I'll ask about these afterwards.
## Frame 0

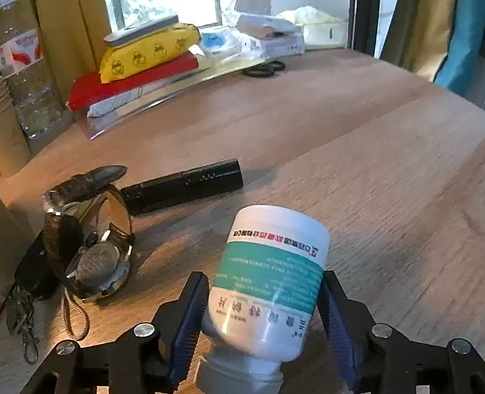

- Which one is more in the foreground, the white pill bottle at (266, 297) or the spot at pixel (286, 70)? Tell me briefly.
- The white pill bottle at (266, 297) is closer.
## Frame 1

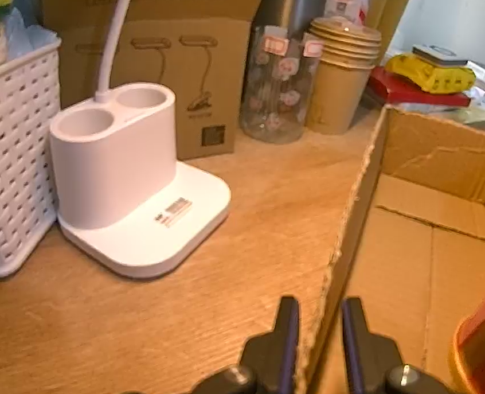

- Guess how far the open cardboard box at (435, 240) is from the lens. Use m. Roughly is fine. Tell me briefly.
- 0.22m, roughly.
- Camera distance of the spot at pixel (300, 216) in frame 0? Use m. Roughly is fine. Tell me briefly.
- The camera is 0.10m from the spot at pixel (300, 216) in frame 0.
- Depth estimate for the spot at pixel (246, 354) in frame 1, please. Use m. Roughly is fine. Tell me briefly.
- Somewhere near 0.09m.
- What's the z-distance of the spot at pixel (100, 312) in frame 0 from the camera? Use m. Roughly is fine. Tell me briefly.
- It's roughly 0.14m from the lens.
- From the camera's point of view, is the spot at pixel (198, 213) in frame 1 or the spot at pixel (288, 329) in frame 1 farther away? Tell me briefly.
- It would be the spot at pixel (198, 213) in frame 1.
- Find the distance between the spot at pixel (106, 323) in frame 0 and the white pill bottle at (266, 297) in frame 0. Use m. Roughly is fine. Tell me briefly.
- The distance is about 0.10m.
